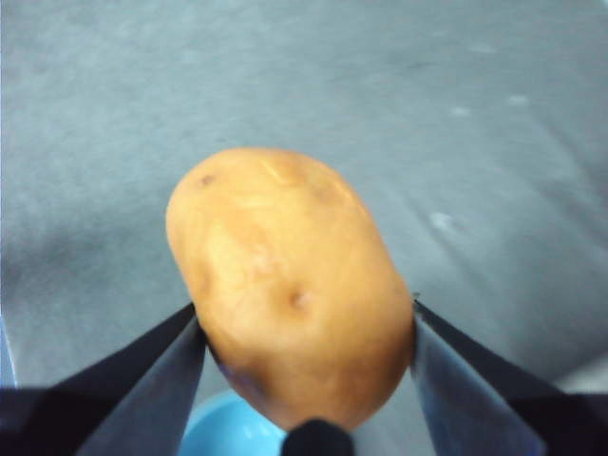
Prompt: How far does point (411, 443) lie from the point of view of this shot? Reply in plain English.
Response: Seen from the camera, point (411, 443) lies at a depth of 14.5 inches.

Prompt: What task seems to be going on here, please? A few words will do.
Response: Gripping and moving a potato-like object.

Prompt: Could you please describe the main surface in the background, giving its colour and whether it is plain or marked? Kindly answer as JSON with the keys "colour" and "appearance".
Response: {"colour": "grey", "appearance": "marked with pale spots"}

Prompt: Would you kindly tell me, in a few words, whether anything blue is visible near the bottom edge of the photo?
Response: Yes, something bright blue is.

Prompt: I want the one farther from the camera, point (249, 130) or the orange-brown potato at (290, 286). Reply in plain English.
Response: Of the two, point (249, 130) and the orange-brown potato at (290, 286), the farther is point (249, 130).

